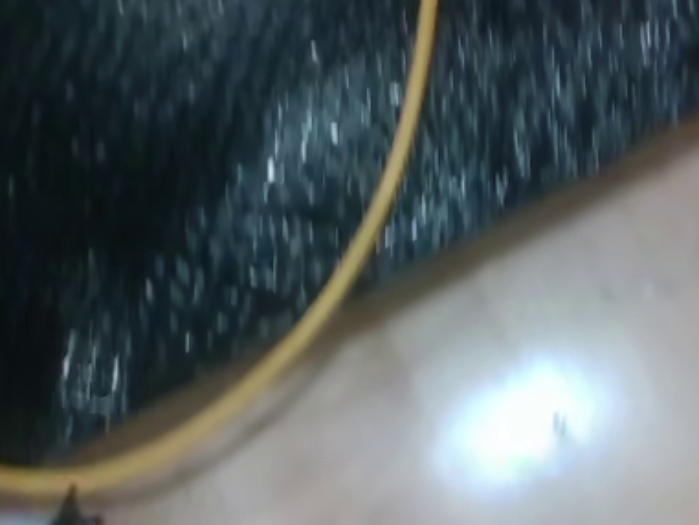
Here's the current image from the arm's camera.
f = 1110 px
Checking: how far is the point at (x=50, y=241) from my camera right now? Use a full sentence. Answer: The camera is separated from the point at (x=50, y=241) by 37.7 centimetres.
What's the z-distance of the point at (x=588, y=351) from the camera? Use a full sentence. Answer: Relative to the camera, the point at (x=588, y=351) sits at a depth of 38.2 centimetres.
From the camera's point of view, is the point at (x=173, y=316) more than 71 centimetres away? (yes/no) Answer: No.
What's the spatial distance between the point at (x=219, y=369) and the point at (x=50, y=241)? Use a full sentence. Answer: The Euclidean distance from the point at (x=219, y=369) to the point at (x=50, y=241) measures 7.1 centimetres.
The point at (x=621, y=320) to the point at (x=576, y=437), how far? Use a full sentence. Answer: The Euclidean distance from the point at (x=621, y=320) to the point at (x=576, y=437) measures 4.4 centimetres.
Measure the point at (x=459, y=234) to the point at (x=588, y=351), straight line. Use a full sentence. Answer: The estimated distance from the point at (x=588, y=351) to the point at (x=459, y=234) is 6.6 centimetres.
Give me the range from the camera to the point at (x=621, y=320). Use a full sentence. Answer: Seen from the camera, the point at (x=621, y=320) lies at a depth of 38.7 centimetres.
